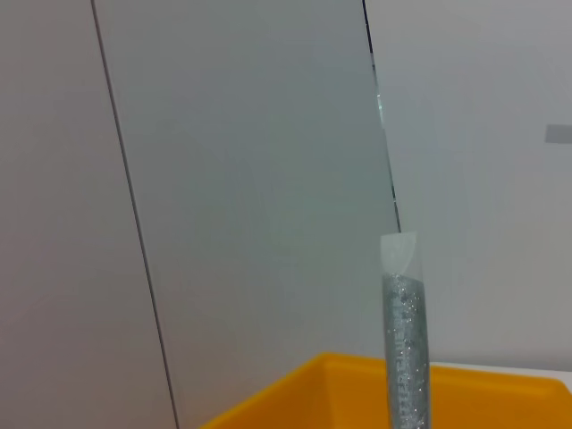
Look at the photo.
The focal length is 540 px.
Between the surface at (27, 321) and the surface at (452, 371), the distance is 28cm.
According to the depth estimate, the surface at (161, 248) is 41cm from the camera.
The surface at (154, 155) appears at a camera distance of 42cm.
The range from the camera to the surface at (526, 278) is 65cm.
